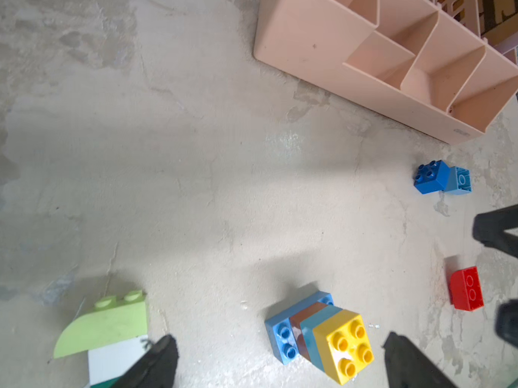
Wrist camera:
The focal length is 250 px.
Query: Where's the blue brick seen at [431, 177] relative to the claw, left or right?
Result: right
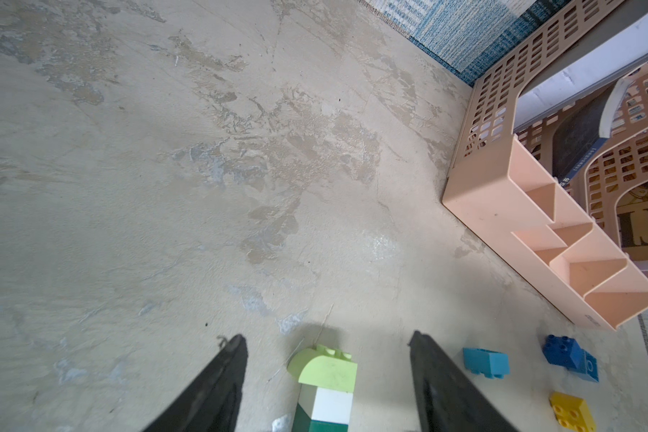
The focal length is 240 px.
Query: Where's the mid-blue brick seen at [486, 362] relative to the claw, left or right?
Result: right
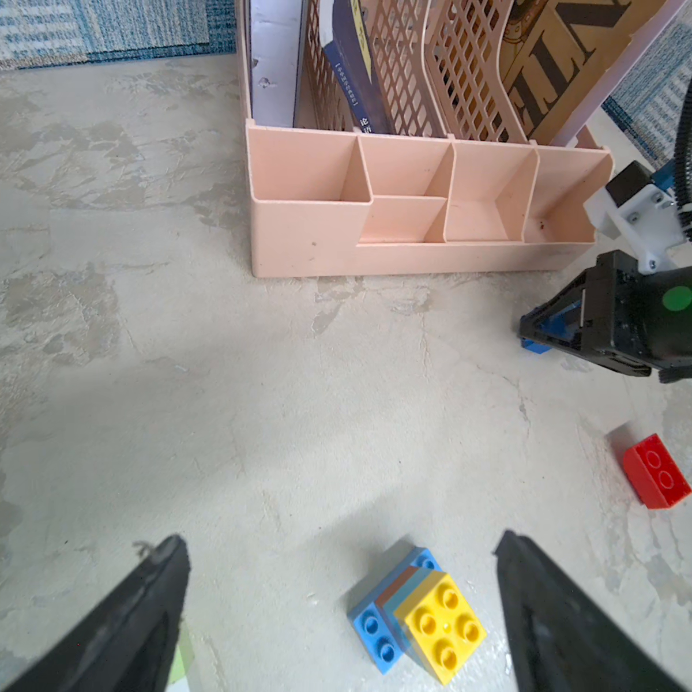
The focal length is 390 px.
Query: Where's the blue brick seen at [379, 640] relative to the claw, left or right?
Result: right
